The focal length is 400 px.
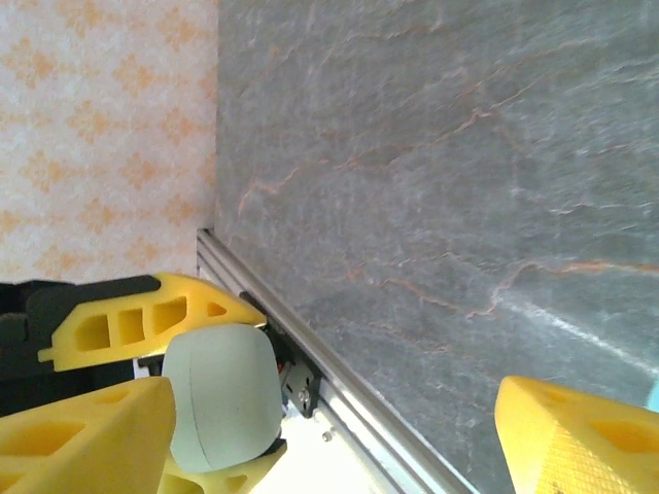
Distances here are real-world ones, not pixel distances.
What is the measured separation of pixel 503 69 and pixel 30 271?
69.0 cm

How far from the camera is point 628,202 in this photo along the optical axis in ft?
0.601

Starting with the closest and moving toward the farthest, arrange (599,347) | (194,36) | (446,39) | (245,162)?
(599,347) → (446,39) → (245,162) → (194,36)

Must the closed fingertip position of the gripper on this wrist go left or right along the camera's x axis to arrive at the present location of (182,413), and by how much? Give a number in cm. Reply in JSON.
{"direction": "left", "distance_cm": 4.1}

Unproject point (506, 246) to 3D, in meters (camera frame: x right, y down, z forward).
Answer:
(0.102, 0.002, 0.237)

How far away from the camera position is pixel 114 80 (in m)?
0.579

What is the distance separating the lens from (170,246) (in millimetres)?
719

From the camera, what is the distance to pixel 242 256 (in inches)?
22.53

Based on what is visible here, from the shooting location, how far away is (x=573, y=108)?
0.647ft

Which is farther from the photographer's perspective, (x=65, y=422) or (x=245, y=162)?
(x=245, y=162)

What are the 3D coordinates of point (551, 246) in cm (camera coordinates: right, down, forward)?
(11.7, 0.2, 21.4)

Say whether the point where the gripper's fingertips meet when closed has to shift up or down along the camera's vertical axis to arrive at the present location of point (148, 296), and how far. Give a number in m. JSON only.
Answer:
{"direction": "up", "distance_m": 0.018}

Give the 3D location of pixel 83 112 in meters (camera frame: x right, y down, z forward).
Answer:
(-0.358, -0.188, 0.572)

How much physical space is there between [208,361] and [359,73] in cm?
27.7

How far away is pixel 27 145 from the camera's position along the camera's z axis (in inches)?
21.61

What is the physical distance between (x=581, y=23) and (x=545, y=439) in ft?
0.654

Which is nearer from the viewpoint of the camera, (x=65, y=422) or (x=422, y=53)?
(x=65, y=422)

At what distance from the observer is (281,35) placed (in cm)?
41.4

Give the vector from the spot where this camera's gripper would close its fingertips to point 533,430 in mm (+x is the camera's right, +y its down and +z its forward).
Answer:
(38, 1, -16)

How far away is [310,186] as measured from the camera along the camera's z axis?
0.404 metres

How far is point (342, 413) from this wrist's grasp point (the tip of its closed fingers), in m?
0.342

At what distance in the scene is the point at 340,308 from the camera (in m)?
0.387

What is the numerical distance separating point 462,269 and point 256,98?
1.103 feet

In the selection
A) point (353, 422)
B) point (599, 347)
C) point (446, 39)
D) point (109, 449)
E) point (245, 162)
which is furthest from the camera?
point (245, 162)

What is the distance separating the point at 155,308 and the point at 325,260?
10.73 inches

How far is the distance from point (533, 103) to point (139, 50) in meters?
0.576

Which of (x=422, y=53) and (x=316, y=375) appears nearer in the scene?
(x=422, y=53)
